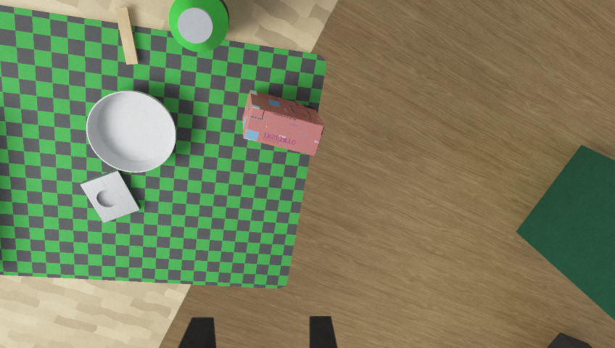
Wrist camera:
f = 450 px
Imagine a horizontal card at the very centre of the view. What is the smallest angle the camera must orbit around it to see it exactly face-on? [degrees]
25°.
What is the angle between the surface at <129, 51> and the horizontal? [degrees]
0°.
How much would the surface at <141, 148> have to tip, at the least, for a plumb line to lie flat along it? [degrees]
90°.
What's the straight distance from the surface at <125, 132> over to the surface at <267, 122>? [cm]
19 cm.
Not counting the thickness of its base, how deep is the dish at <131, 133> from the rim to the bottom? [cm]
2 cm.
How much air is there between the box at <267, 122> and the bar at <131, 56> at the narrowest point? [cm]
13 cm.
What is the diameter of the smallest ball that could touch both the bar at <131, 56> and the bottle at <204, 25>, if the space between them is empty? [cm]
5 cm.
